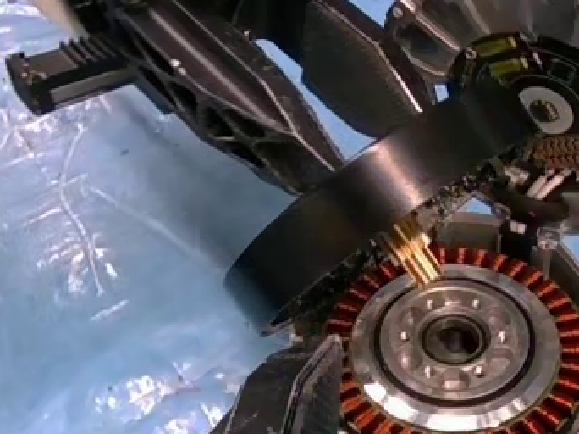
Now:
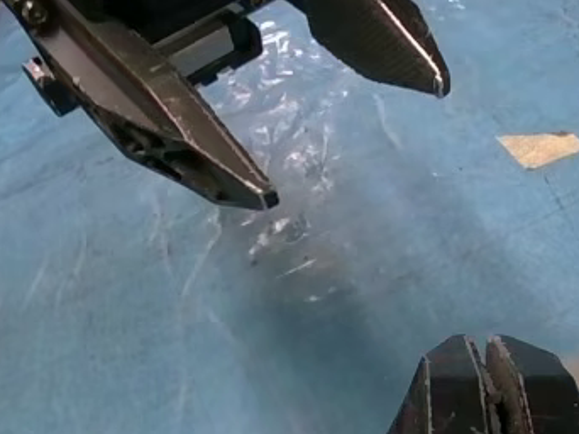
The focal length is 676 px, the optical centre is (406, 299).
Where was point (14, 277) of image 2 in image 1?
out of view
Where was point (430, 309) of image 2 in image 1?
hidden
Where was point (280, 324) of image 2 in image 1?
[169, 191]
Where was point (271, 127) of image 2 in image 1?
hidden
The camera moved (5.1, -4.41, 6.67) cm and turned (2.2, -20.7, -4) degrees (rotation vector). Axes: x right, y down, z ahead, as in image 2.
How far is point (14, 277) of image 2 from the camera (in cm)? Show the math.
Match in image 1: out of view, so can't triangulate
Depth by eye ≈ 28.6 cm
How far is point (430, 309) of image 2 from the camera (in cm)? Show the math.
Match in image 1: hidden, so can't triangulate
Depth by eye ≈ 21.1 cm
